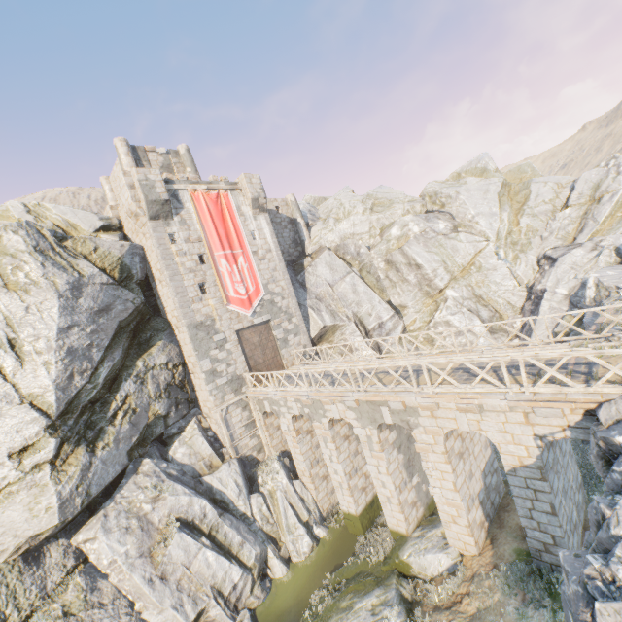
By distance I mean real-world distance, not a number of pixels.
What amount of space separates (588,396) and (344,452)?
11.2 meters

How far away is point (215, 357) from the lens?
1939cm

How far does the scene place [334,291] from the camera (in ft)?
91.4

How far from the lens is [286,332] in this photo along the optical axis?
23469 mm

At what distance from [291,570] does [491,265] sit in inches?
990

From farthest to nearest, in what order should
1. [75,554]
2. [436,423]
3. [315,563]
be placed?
1. [315,563]
2. [75,554]
3. [436,423]

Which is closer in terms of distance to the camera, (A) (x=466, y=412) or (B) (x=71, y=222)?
(A) (x=466, y=412)

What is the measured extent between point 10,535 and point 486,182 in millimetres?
38701

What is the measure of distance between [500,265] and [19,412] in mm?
31059

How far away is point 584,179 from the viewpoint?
24.3 metres

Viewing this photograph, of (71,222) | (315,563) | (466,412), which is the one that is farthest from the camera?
(71,222)

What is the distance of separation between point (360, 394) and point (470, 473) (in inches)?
211

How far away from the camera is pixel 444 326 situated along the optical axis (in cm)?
2566

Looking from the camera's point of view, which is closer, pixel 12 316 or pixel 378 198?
pixel 12 316

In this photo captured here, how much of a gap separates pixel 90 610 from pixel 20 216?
19.8m

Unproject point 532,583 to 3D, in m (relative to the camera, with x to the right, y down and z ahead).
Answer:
(7.04, 8.68, 9.91)

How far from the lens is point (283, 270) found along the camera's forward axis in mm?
24312

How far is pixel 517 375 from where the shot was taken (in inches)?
411

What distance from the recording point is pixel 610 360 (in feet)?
31.1

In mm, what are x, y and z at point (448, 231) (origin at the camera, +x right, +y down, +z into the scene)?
(12222, -7040, 27641)

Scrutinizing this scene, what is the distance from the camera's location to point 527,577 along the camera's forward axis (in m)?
10.0

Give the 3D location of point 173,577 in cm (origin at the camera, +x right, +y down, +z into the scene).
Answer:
(-603, 1169, 1363)

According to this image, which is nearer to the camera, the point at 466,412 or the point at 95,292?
the point at 466,412
